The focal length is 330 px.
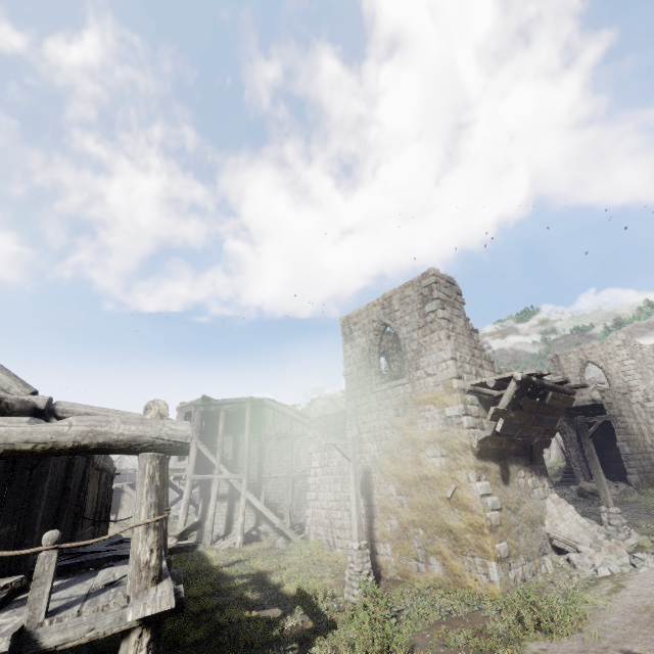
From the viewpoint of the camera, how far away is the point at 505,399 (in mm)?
11023

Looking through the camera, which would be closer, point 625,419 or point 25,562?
point 25,562

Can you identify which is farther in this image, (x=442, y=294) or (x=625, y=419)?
(x=625, y=419)

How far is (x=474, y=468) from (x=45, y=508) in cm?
1142

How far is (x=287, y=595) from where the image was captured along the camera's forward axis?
1242cm

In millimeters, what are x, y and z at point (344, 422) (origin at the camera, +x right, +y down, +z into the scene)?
(975, 5209, 17828)

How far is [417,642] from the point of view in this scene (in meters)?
7.95

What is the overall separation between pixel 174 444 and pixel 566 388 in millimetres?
14291

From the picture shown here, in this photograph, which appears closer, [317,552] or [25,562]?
[25,562]

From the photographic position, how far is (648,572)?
9.61 m

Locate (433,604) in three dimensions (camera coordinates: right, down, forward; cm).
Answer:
(313, 813, 958)

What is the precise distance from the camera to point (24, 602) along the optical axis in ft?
15.1

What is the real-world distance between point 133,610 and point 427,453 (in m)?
10.3

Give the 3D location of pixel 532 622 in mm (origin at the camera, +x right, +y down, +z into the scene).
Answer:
(4782, 6870, 7594)

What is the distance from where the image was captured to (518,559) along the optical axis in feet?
34.2

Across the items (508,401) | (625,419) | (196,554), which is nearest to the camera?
(508,401)

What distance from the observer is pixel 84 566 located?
605cm

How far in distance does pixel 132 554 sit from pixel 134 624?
31.2 inches

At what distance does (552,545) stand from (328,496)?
391 inches

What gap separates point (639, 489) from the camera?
20547 millimetres

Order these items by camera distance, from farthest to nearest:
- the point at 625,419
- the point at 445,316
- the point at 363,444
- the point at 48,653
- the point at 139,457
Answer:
the point at 625,419
the point at 363,444
the point at 445,316
the point at 139,457
the point at 48,653

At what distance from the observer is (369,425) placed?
14656mm

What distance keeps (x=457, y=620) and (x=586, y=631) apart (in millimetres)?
2831
